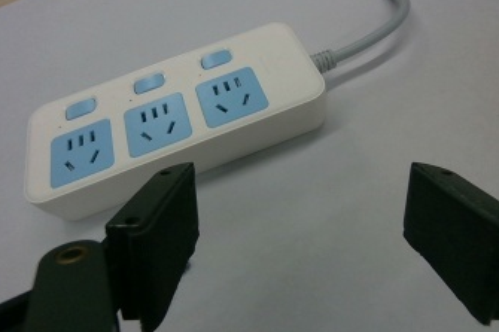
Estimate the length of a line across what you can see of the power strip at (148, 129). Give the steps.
Real span ≈ 16.4 cm
Endpoints: (26, 175), (315, 67)
Span in the image = √((315 − 26)² + (175 − 67)²) = 309 px
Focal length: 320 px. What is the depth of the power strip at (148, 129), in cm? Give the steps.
Depth = focal length × real span ÷ span in the image = 320 × 16.4 ÷ 309 = 17.0 cm
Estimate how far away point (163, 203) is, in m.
0.076
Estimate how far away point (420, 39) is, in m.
0.227
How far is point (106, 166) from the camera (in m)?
0.163
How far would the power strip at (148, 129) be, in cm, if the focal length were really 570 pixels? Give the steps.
Depth = focal length × real span ÷ span in the image = 570 × 16.4 ÷ 309 = 30.3 cm
